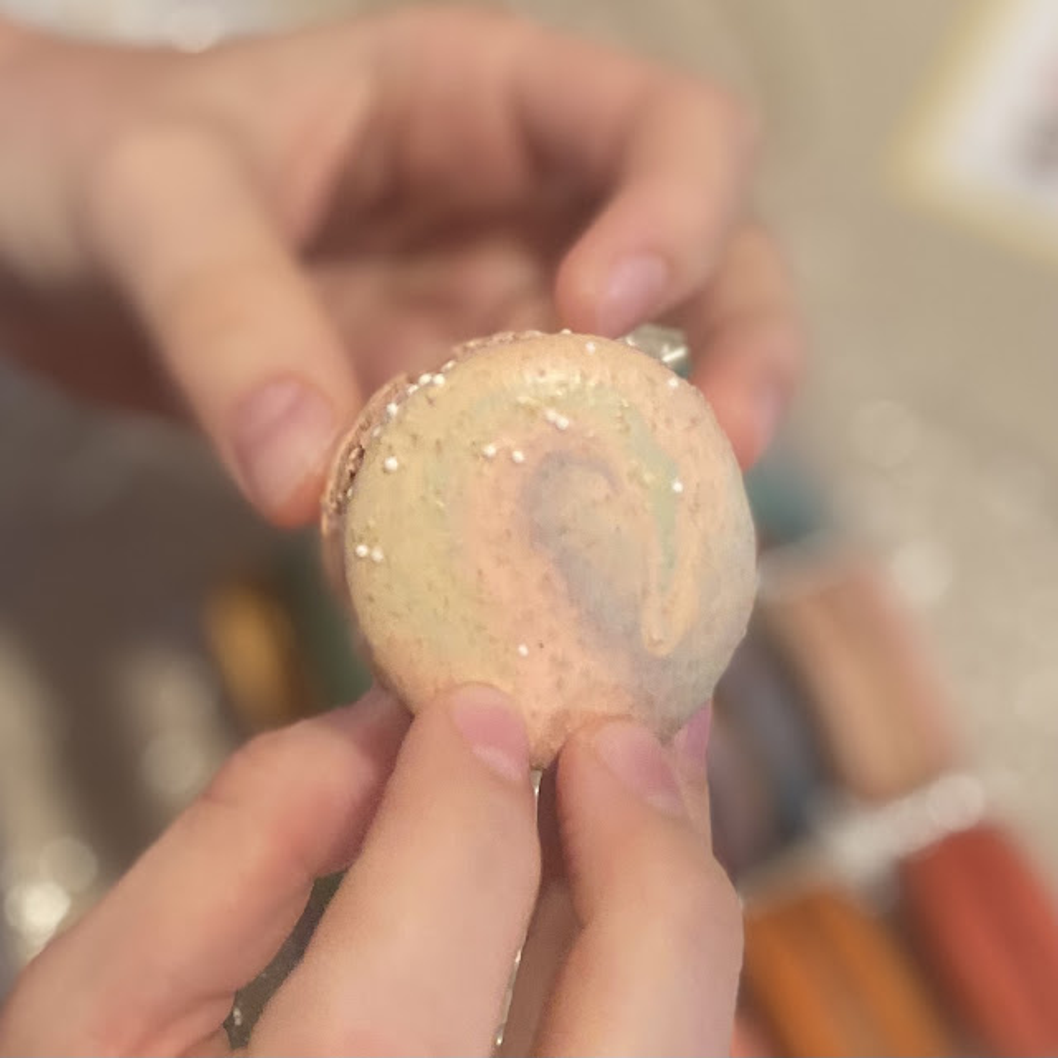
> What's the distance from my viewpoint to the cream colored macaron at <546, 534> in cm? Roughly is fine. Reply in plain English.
About 18 centimetres.
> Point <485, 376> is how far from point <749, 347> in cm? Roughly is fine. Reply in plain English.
roughly 8 centimetres
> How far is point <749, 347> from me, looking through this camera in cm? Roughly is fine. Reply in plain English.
26 centimetres from the camera.
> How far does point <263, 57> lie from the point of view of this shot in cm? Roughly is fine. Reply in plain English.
27 centimetres or so.
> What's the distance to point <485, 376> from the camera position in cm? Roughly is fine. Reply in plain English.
Point <485, 376> sits about 18 centimetres away.
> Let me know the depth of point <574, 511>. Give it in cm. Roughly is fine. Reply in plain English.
I'd say 18 centimetres.
